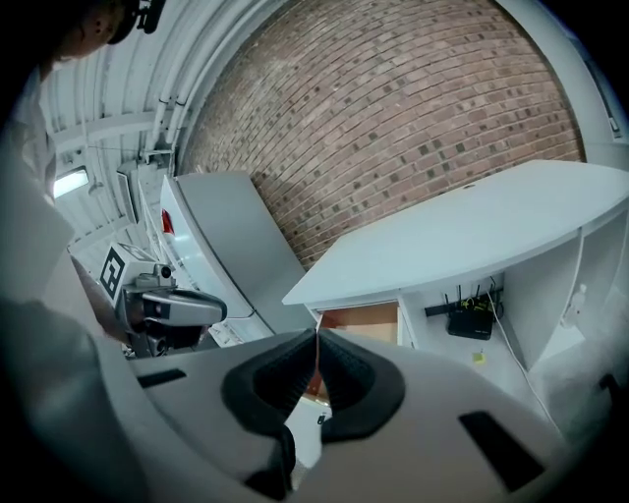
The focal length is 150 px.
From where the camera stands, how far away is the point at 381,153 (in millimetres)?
626

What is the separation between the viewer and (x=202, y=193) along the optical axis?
668mm

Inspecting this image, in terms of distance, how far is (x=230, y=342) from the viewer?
3.476 ft

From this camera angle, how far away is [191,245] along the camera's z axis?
0.63 meters

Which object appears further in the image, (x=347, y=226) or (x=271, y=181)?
(x=271, y=181)

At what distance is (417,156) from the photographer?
21.94 inches

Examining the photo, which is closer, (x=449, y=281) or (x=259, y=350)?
(x=259, y=350)

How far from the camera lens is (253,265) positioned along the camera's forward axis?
31.58 inches

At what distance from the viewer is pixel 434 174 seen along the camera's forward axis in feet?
1.82

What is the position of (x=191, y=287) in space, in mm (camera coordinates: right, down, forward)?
(-909, 246, 889)

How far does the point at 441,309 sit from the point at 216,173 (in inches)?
65.91

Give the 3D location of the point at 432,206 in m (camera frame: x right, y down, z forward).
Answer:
(0.487, -0.196, 0.508)

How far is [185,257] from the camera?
29.98 inches

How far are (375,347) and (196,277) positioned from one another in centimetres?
110.8

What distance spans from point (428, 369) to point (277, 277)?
92.0cm

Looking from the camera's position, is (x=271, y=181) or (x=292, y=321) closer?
(x=292, y=321)

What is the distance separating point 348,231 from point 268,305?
0.64m

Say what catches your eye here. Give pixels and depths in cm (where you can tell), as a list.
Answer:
- router (471, 322)
- drawer (366, 320): 47.3 cm
